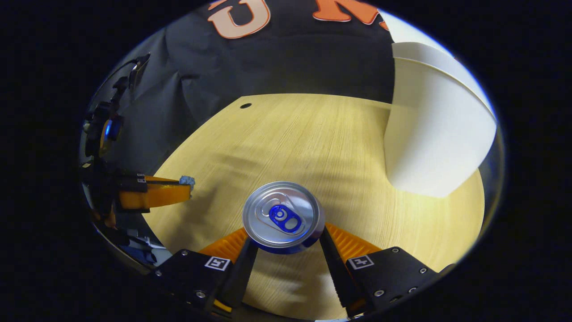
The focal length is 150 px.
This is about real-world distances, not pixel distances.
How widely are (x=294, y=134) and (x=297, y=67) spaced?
0.315m

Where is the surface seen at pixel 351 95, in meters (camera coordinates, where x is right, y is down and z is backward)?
(0.237, -0.289, -0.436)

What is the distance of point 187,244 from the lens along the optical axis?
184 millimetres

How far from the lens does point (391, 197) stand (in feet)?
0.641

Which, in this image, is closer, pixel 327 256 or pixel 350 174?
pixel 327 256

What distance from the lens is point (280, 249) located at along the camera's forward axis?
0.296 feet

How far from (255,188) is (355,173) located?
18.6 centimetres

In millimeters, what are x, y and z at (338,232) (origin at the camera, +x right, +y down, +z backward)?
(47, 71, -113)

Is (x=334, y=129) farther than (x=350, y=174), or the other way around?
(x=334, y=129)

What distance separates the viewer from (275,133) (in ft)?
1.184

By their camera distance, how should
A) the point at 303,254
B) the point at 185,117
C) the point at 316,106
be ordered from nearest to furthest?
the point at 303,254
the point at 316,106
the point at 185,117

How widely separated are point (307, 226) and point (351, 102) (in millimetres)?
484

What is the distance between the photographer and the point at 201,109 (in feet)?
1.878

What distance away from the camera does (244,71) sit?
466 millimetres

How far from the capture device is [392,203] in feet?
0.616

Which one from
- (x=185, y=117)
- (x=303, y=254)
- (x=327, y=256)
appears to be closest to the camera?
(x=327, y=256)

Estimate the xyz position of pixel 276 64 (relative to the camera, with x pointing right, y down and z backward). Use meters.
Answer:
(-0.040, -0.420, -0.408)

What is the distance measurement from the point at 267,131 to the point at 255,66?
14.05 inches

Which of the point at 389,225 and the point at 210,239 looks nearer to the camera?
the point at 389,225

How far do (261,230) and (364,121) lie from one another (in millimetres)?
384

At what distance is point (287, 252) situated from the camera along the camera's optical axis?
0.092 m

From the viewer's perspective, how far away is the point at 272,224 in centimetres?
10.1

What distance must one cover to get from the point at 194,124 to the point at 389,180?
85.2 centimetres
